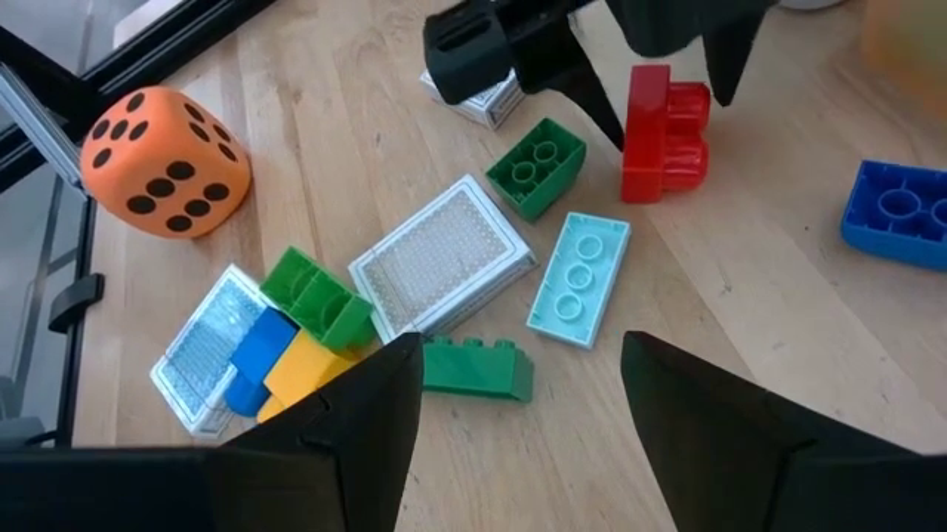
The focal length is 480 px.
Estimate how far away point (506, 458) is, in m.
0.222
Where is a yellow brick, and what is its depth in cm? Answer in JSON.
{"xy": [307, 367], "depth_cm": 24.9}
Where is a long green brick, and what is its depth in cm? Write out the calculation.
Position in the image: (478, 370)
Endpoints: (476, 395), (479, 340)
Apparent size = √((479 - 476)² + (395 - 340)²) = 55 px
Physical size ≈ 2.4 cm
Distance from the camera = focal length · physical size / apparent size = 480 · 2.4 / 55 = 20.9 cm
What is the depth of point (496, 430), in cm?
22.9
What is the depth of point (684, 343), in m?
0.212
